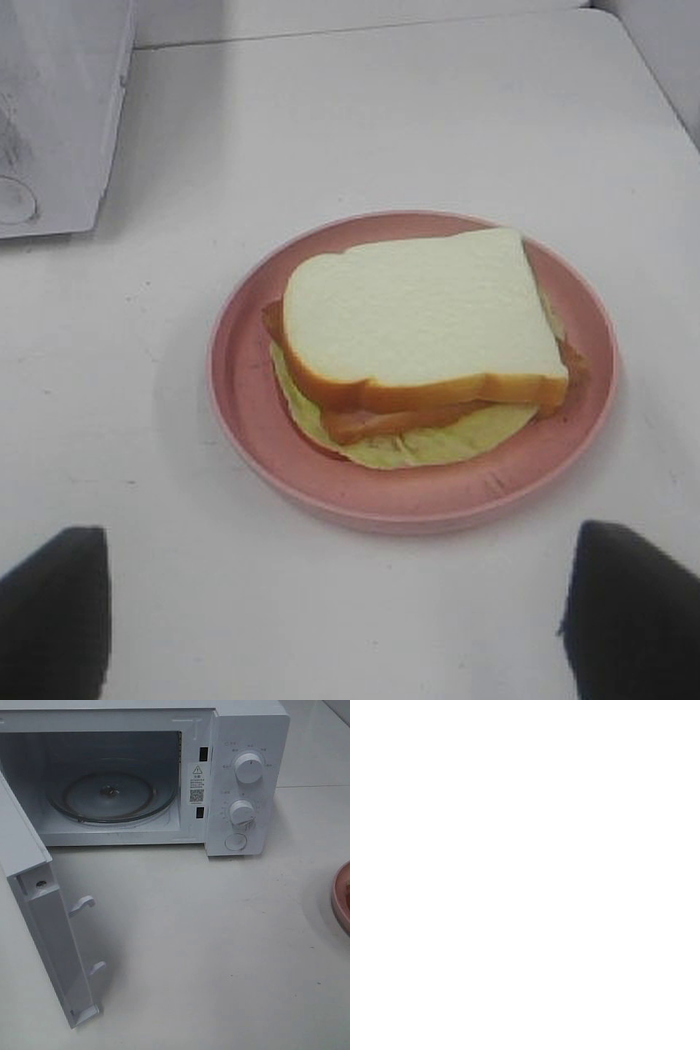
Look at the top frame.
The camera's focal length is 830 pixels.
Q: How far forward until the jaws are level with the plate at <257, 426>? Use a full sentence.
A: In the gripper's forward direction, the gap from the tips to the plate at <257, 426> measures 28.7 centimeters.
Q: What's the horizontal offset of the plate at <257, 426> from the tool tip in this view? Use a full sentence.
A: Measured sideways from the fingers, the position of the plate at <257, 426> is 3.6 centimeters left.
